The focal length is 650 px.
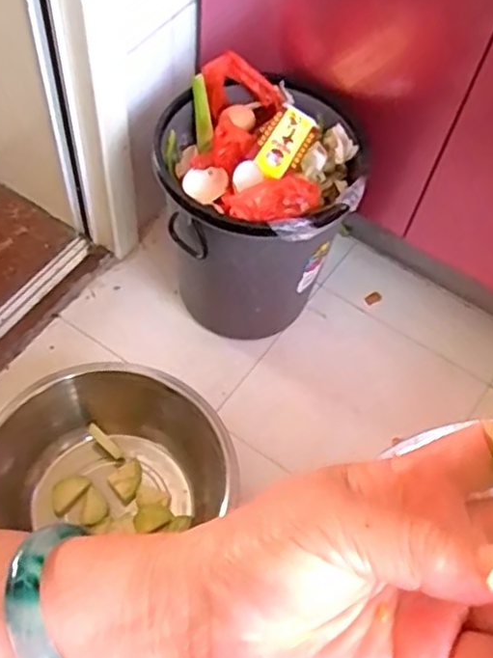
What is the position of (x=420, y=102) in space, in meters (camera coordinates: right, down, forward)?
(0.227, -0.289, 0.921)

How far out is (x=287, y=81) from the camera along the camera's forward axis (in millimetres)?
904

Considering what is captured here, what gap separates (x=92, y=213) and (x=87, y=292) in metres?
0.12

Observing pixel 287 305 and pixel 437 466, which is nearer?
pixel 437 466

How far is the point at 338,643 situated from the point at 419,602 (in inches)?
1.13

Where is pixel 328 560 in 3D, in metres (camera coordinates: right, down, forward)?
(0.023, 0.066, 0.177)

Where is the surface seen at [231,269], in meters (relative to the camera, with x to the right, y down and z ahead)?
(-0.021, -0.070, 0.851)

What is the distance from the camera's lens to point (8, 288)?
3.259 feet

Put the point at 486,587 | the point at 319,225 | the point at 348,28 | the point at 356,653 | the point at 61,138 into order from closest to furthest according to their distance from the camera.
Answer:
1. the point at 486,587
2. the point at 356,653
3. the point at 319,225
4. the point at 61,138
5. the point at 348,28

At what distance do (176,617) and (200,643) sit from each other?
0.038 ft

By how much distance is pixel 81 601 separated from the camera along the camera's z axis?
0.21 metres

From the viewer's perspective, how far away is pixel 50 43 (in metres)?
0.84

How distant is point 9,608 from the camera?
8.29 inches

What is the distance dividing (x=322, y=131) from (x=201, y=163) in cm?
17.2

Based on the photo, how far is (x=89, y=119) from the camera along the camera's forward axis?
92.2cm

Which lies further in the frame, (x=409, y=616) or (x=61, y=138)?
(x=61, y=138)

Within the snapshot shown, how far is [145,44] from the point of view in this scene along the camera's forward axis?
2.925ft

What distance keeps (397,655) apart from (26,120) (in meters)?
1.09

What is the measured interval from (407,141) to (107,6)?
0.42 metres

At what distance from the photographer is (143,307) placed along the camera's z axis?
1.03 meters

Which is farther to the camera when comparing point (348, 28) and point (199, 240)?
point (348, 28)

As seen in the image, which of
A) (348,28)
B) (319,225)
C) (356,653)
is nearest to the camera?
(356,653)

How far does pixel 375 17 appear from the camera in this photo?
1.05 m
